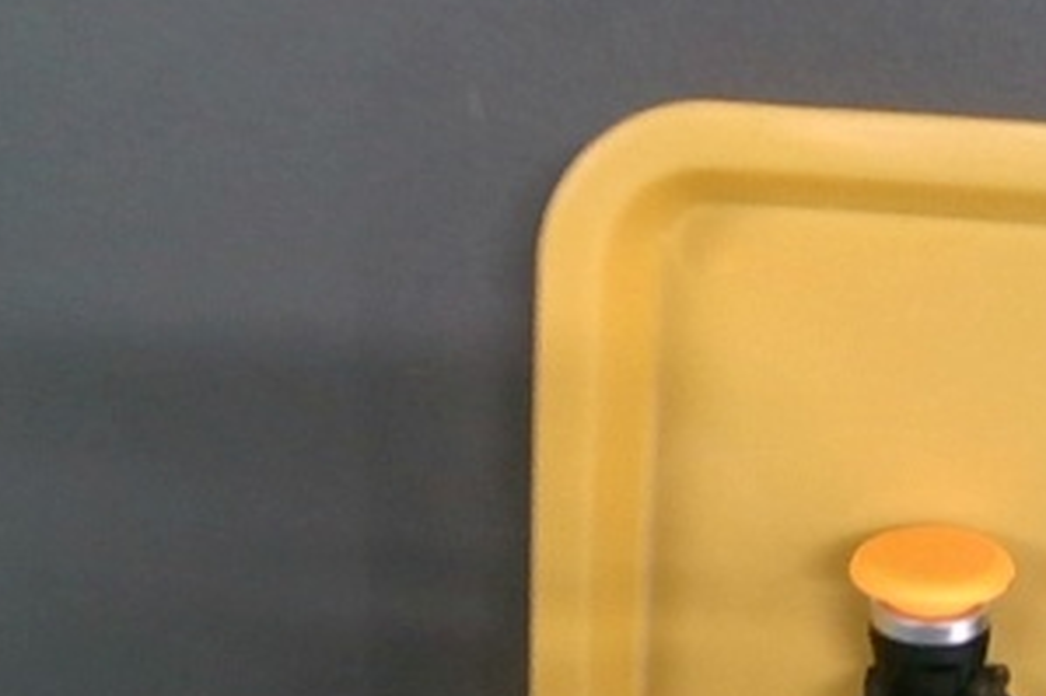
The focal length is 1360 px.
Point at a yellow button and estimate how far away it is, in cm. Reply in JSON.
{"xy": [932, 571], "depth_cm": 31.6}
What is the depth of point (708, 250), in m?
0.327
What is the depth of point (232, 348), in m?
0.355
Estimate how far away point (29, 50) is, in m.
0.337
